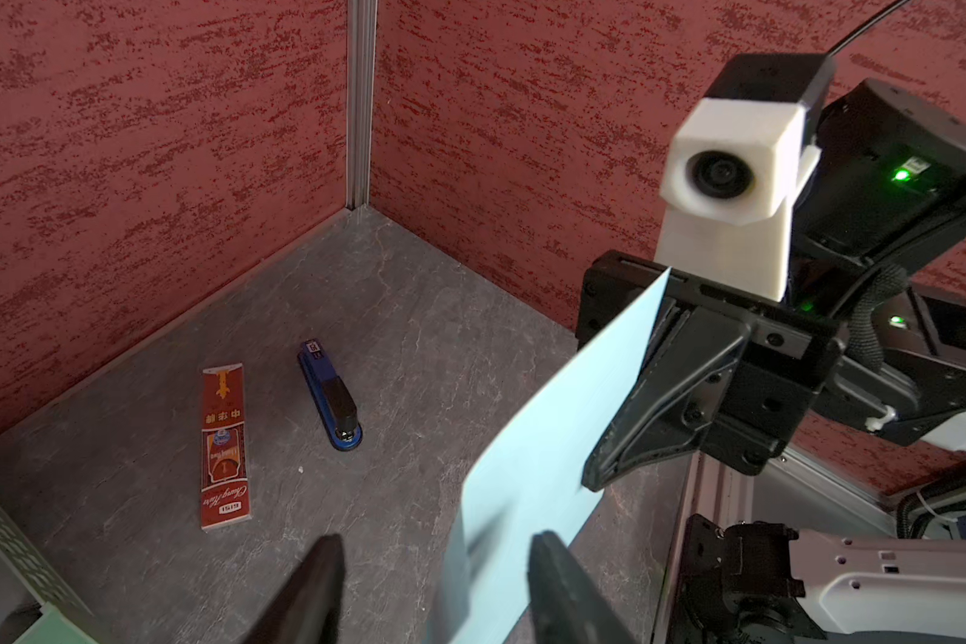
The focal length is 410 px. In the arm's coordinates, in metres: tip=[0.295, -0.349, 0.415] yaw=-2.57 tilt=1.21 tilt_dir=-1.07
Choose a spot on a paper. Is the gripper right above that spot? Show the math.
Paper: at (523, 494)
Going straight down, the gripper lands at: (437, 552)
Gap right in the picture ≈ 0.026 m
Gap up in the picture ≈ 0.016 m
Picture right, in the arm's axes = (cos(yaw), sin(yaw)) = (cos(-2.57), sin(-2.57)) = (-0.841, -0.541)
Picture up, in the arm's axes = (-sin(yaw), cos(yaw)) = (0.541, -0.841)
Move = gap right · picture right + gap up · picture up = 0.026 · (-0.841, -0.541) + 0.016 · (0.541, -0.841) = (-0.013, -0.028) m
New position = tip + move = (0.295, -0.349) + (-0.013, -0.028) = (0.282, -0.377) m
Length of the move = √((-0.013)² + (-0.028)²) = 0.031 m
Lined up (within 0.02 m)? 0.031 ≥ 0.02, so no
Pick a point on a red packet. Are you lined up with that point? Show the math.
Red packet: at (224, 507)
Going straight down, the gripper lands at: (437, 552)
Gap right in the picture ≈ -0.169 m
Gap up in the picture ≈ 0.135 m
Picture right, in the arm's axes = (cos(yaw), sin(yaw)) = (cos(-2.57), sin(-2.57)) = (-0.841, -0.541)
Picture up, in the arm's axes = (-sin(yaw), cos(yaw)) = (0.541, -0.841)
Move = gap right · picture right + gap up · picture up = -0.169 · (-0.841, -0.541) + 0.135 · (0.541, -0.841) = (0.215, -0.022) m
New position = tip + move = (0.295, -0.349) + (0.215, -0.022) = (0.510, -0.371) m
Length of the move = √(0.215² + (-0.022)²) = 0.216 m
Lined up (within 0.02 m)? 0.216 ≥ 0.02, so no
